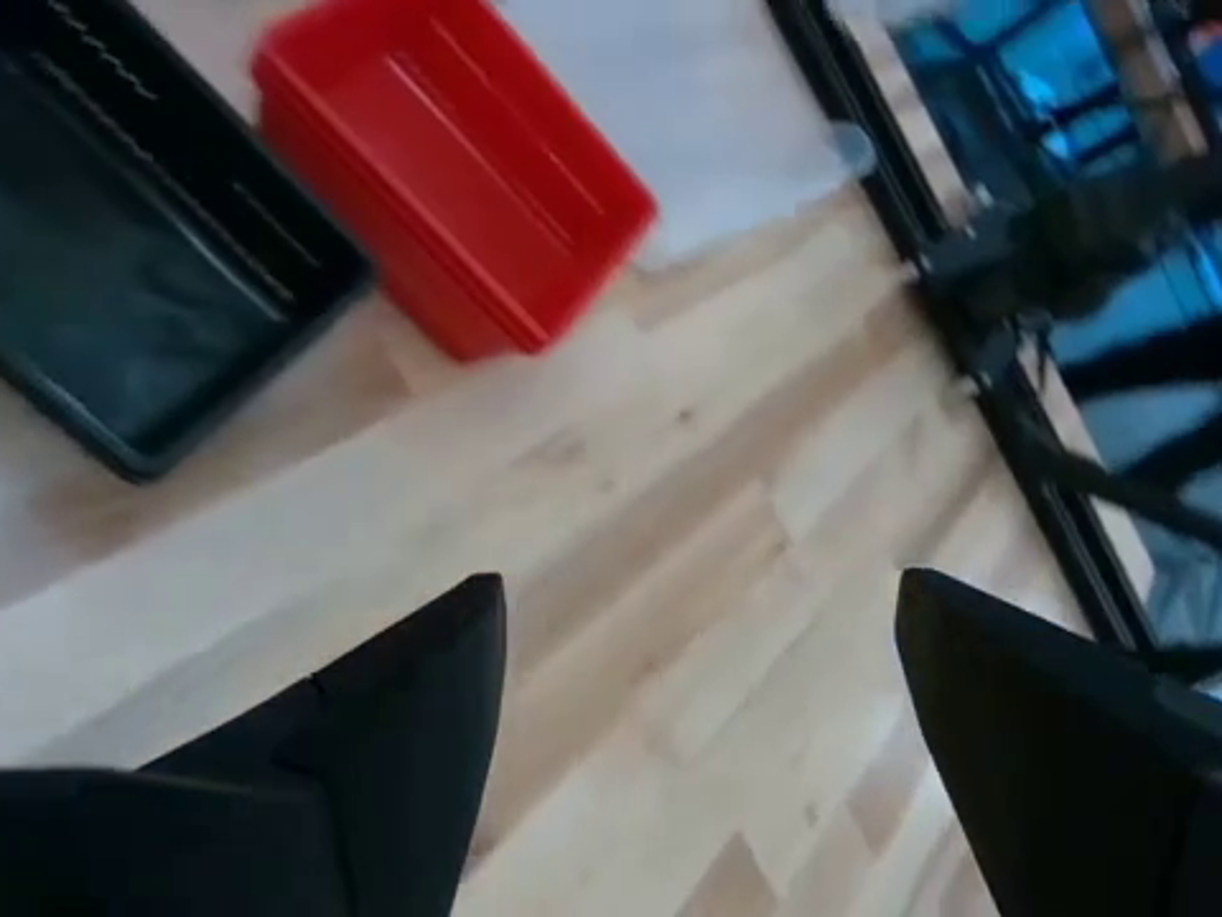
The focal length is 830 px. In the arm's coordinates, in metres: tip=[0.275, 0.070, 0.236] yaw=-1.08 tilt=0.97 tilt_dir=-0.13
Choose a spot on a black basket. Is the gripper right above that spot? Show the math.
Black basket: pixel (44, 179)
Spot straight below the gripper: (201, 724)
Offset right in the picture ≈ -0.088 m
Offset up in the picture ≈ 0.182 m
Picture right, in the arm's axes = (cos(yaw), sin(yaw)) = (cos(-1.08), sin(-1.08)) = (0.471, -0.882)
Picture up, in the arm's axes = (-sin(yaw), cos(yaw)) = (0.882, 0.471)
Move = offset right × picture right + offset up × picture up = -0.088 × (0.471, -0.882) + 0.182 × (0.882, 0.471) = (0.119, 0.163) m
Goal = tip + move = (0.275, 0.070) + (0.119, 0.163) = (0.394, 0.233) m
Length of the move = √(0.119² + 0.163²) = 0.202 m
Lined up (within 0.02 m)? 0.202 ≥ 0.02, so no
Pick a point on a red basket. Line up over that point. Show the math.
Red basket: pixel (423, 123)
Spot straight below the gripper: (201, 724)
Offset right in the picture ≈ 0.046 m
Offset up in the picture ≈ 0.284 m
Picture right, in the arm's axes = (cos(yaw), sin(yaw)) = (cos(-1.08), sin(-1.08)) = (0.471, -0.882)
Picture up, in the arm's axes = (-sin(yaw), cos(yaw)) = (0.882, 0.471)
Move = offset right × picture right + offset up × picture up = 0.046 × (0.471, -0.882) + 0.284 × (0.882, 0.471) = (0.272, 0.093) m
Goal = tip + move = (0.275, 0.070) + (0.272, 0.093) = (0.547, 0.163) m
Length of the move = √(0.272² + 0.093²) = 0.287 m
Already lined up (within 0.02 m)? 0.287 ≥ 0.02, so no
